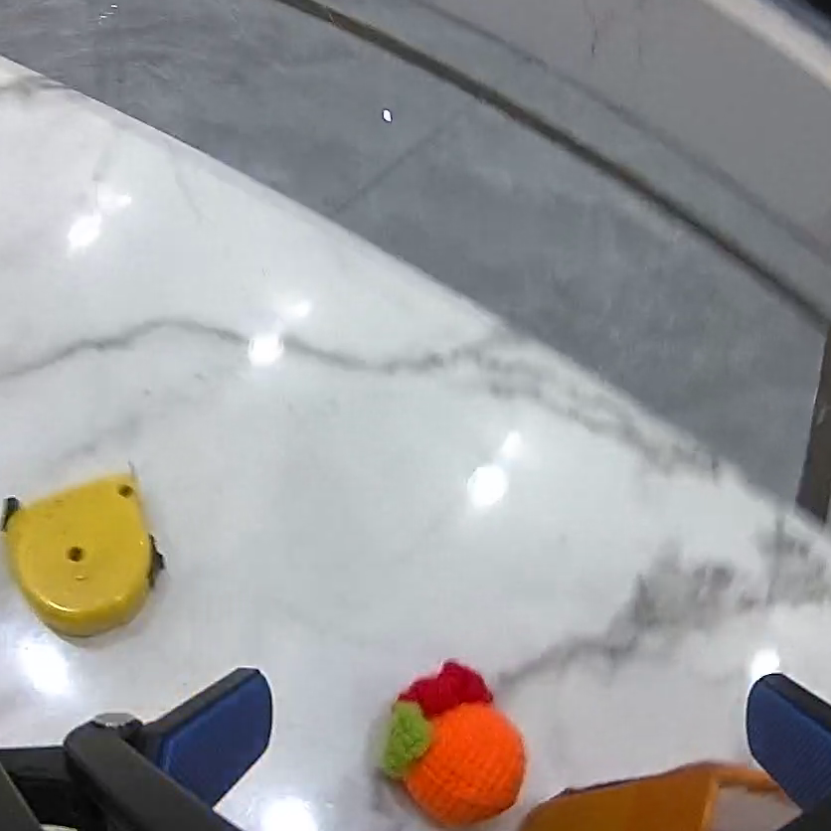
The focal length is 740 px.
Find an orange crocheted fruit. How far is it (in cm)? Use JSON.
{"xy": [466, 779], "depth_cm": 22.9}
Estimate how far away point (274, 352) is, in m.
0.307
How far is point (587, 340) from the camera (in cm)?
97.3
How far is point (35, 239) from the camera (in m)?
0.272
